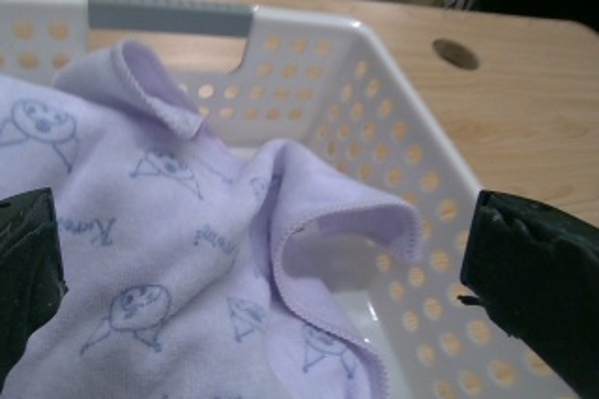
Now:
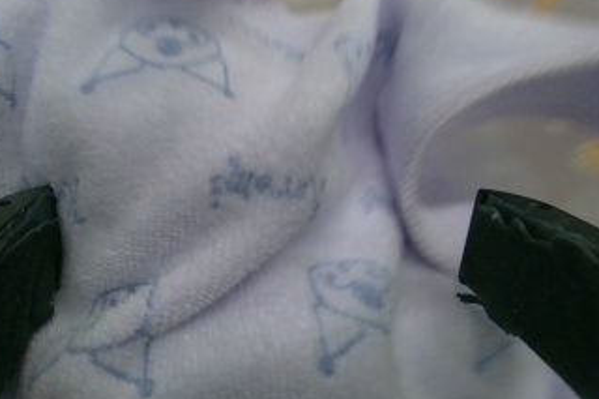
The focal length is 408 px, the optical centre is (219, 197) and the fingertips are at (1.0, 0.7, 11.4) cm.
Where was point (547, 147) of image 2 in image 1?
[366, 253]
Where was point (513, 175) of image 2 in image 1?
[347, 267]
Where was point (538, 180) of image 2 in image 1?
[358, 271]
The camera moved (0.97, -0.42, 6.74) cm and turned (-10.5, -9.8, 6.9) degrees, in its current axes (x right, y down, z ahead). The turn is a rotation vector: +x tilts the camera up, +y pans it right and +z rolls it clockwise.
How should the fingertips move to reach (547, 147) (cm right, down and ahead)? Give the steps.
Match in image 1: (366, 253)
Lens distortion: small
With the camera's turn undone = (366, 253) rotated by (10.5, 9.8, -6.9) degrees = (452, 155)
Parallax in x = 452 - 547 = -95 px
Pixels from centre = 452 - 219 = 233 px
Depth = (focal length × move right - pixels from centre × move ahead) / parallax = (408 × 0.97 - 233 × 6.74) / (-95) = (395.76 - 1570.42) / (-95) = -1174.66 / (-95) = 12.4 cm
Right of the camera = (x - centre x) × depth / focal length = (547 - 219) × 12.4 / 408 = 10.0 cm
Down from the camera = (y - centre y) × depth / focal length = (147 - 197) × 12.4 / 408 = -1.5 cm
From the fingertips = (right, down, depth) - fingertips = (10.0, -1.5, 12.4) - (1.0, 0.7, 11.4) = (9.0, -2.2, 1.0) cm
Between the fingers? no
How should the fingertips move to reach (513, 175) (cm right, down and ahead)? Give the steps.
Match in image 1: (347, 267)
Lens distortion: small
With the camera's turn undone = (347, 267) rotated by (10.5, 9.8, -6.9) degrees = (430, 173)
Parallax in x = 430 - 513 = -83 px
Pixels from centre = 430 - 219 = 211 px
Depth = (focal length × move right - pixels from centre × move ahead) / parallax = (408 × 0.97 - 211 × 6.74) / (-83) = (395.76 - 1422.14) / (-83) = -1026.38 / (-83) = 12.4 cm
Right of the camera = (x - centre x) × depth / focal length = (513 - 219) × 12.4 / 408 = 8.9 cm
Down from the camera = (y - centre y) × depth / focal length = (175 - 197) × 12.4 / 408 = -0.7 cm
From the fingertips = (right, down, depth) - fingertips = (8.9, -0.7, 12.4) - (1.0, 0.7, 11.4) = (7.9, -1.4, 1.0) cm
Between the fingers? no
